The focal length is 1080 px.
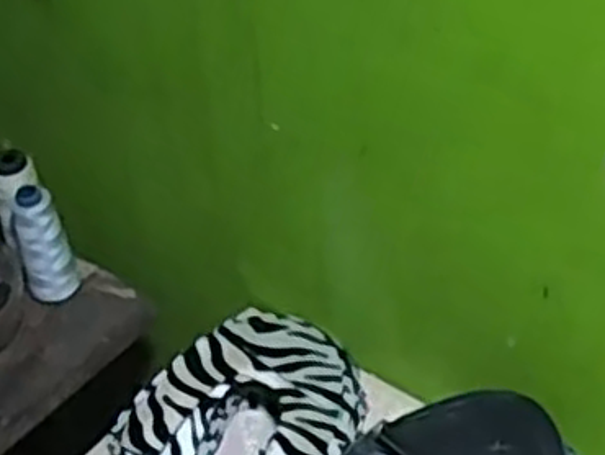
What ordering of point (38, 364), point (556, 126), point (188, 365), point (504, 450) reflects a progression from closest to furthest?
1. point (556, 126)
2. point (504, 450)
3. point (188, 365)
4. point (38, 364)

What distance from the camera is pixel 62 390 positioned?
925mm

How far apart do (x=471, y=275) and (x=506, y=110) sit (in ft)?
0.476

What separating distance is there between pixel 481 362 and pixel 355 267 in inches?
4.92

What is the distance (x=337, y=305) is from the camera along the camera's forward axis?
0.871 meters

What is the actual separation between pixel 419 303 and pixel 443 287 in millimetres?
34

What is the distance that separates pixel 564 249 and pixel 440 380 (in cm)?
18.9

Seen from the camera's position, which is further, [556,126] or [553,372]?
[553,372]

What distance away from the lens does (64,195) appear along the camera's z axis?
3.519 feet

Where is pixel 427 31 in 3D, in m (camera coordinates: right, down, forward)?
(0.074, -0.115, 0.656)

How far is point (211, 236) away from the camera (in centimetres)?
94.5

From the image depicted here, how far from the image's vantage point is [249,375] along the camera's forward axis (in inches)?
31.77

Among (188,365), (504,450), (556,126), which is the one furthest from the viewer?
(188,365)

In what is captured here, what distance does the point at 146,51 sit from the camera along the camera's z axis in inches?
34.36

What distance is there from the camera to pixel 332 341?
83.9 centimetres

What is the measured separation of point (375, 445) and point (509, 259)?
0.155m

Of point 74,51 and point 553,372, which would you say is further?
point 74,51

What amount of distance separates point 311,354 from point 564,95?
0.993ft

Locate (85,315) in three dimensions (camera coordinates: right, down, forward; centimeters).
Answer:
(-19.9, 8.0, 97.9)

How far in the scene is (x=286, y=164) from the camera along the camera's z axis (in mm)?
825

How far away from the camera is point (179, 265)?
987 mm

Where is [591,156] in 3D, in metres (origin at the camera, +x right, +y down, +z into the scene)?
(0.164, -0.040, 0.626)
